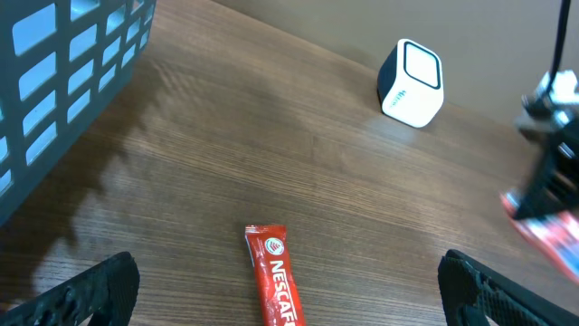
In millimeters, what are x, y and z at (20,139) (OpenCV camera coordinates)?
(-123, -11, 132)

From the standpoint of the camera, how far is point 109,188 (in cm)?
21.0

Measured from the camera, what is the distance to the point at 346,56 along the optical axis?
0.580 meters

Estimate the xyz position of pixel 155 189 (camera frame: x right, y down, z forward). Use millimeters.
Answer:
(-104, 20, 225)

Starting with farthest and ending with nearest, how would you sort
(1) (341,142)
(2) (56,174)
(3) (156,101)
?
(1) (341,142), (3) (156,101), (2) (56,174)

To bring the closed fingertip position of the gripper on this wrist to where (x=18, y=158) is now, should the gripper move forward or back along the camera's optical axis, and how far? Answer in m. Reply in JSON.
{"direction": "forward", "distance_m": 0.043}

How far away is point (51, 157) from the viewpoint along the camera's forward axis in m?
0.181

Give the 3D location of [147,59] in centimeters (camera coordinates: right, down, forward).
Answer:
(-16.0, -11.7, 32.7)

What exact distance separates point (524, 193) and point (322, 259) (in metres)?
0.173

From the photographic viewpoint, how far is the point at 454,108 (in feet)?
2.087

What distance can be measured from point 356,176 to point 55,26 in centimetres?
28.6

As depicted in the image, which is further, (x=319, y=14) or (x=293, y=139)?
(x=319, y=14)

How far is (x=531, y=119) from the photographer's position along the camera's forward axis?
282 millimetres

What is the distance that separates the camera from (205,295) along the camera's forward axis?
18.9cm

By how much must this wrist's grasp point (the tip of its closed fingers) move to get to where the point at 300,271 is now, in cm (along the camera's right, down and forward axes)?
(0.9, 5.0, 13.3)

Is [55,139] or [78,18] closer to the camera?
[78,18]

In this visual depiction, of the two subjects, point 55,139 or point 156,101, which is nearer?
point 55,139

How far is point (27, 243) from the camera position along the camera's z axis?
0.555 ft

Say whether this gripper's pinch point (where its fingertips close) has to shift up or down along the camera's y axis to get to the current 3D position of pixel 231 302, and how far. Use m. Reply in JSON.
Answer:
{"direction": "down", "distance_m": 0.058}

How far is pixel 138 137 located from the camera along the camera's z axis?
251 millimetres

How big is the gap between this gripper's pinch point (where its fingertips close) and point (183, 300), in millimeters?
120

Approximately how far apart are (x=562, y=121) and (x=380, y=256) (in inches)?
7.09

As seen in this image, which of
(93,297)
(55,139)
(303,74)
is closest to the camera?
(93,297)

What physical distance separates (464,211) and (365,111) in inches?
7.65

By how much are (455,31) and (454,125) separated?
175 millimetres

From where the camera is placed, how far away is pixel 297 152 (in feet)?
1.055

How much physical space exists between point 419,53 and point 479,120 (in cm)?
28.1
